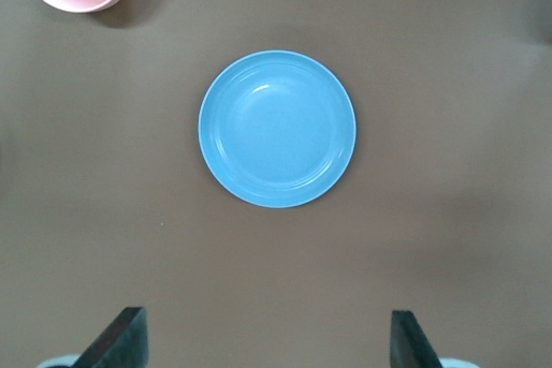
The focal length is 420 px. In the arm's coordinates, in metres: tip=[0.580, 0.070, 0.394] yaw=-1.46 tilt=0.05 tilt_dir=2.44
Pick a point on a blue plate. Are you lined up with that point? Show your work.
Blue plate: pixel (277, 130)
Going straight down, the gripper lands at: (300, 168)
Error right in the picture ≈ -0.029 m
Error up in the picture ≈ 0.052 m
Picture right, in the arm's axes = (cos(yaw), sin(yaw)) = (cos(-1.46), sin(-1.46)) = (0.111, -0.994)
Picture up, in the arm's axes = (-sin(yaw), cos(yaw)) = (0.994, 0.111)
Move = error right × picture right + error up × picture up = -0.029 × (0.111, -0.994) + 0.052 × (0.994, 0.111) = (0.048, 0.035) m
Goal = tip + move = (0.580, 0.070) + (0.048, 0.035) = (0.628, 0.105) m
Distance to move = √(0.048² + 0.035²) = 0.059 m
Lined up (within 0.02 m)? 0.059 ≥ 0.02, so no
